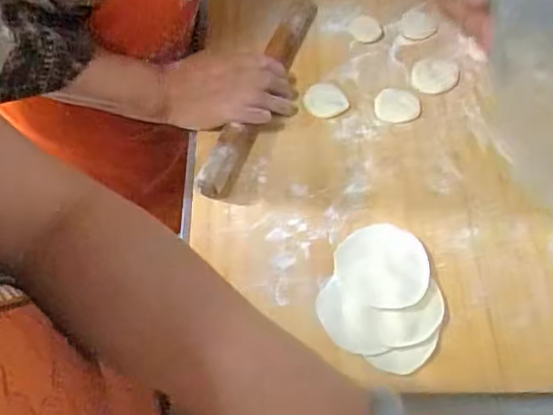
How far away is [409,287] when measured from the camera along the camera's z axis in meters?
0.476

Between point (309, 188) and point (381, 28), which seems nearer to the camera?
point (309, 188)

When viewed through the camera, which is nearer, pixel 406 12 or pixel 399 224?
pixel 399 224

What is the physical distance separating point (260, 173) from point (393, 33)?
0.823 feet

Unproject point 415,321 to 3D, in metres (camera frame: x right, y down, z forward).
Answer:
(0.116, 0.095, 0.463)

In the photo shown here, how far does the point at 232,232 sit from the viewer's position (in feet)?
1.684

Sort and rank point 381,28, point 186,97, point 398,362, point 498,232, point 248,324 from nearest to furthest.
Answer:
1. point 248,324
2. point 398,362
3. point 498,232
4. point 186,97
5. point 381,28

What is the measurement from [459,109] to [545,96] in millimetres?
86

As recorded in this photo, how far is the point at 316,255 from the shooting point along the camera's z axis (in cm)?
50.3

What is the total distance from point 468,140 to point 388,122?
0.269 ft

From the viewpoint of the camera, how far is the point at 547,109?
578 millimetres

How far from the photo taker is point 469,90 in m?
0.600

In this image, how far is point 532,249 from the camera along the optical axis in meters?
0.500

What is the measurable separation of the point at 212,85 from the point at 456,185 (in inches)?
10.33

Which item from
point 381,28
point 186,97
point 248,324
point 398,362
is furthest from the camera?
point 381,28

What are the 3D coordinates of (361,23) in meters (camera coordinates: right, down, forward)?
(0.097, -0.212, 0.651)

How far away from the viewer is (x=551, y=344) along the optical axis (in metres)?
0.468

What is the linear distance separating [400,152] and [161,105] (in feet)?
0.810

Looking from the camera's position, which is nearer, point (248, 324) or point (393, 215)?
point (248, 324)

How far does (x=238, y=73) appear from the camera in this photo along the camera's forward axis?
569mm

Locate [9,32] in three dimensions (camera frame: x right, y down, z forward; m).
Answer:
(-0.212, -0.139, 0.440)

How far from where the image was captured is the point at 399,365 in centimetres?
45.1

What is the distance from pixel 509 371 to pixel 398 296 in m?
0.109
